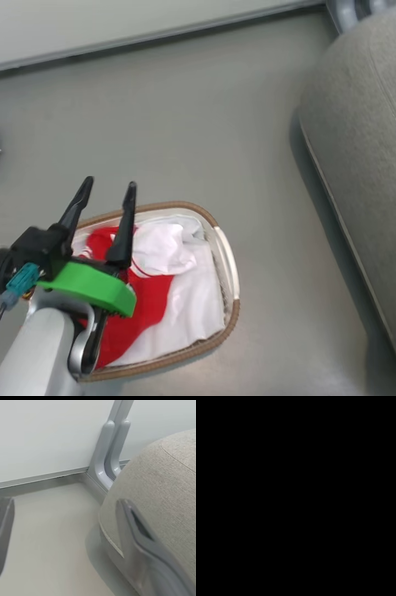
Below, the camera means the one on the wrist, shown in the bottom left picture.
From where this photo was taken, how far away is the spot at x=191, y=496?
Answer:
The spot at x=191, y=496 sits about 0.42 m away.
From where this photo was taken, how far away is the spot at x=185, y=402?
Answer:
The spot at x=185, y=402 sits about 0.93 m away.
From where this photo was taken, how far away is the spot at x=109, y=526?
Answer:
The spot at x=109, y=526 sits about 0.55 m away.
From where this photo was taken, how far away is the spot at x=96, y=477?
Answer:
The spot at x=96, y=477 sits about 0.81 m away.
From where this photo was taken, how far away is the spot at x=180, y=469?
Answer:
The spot at x=180, y=469 sits about 0.44 m away.
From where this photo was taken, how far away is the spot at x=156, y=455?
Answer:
The spot at x=156, y=455 sits about 0.47 m away.
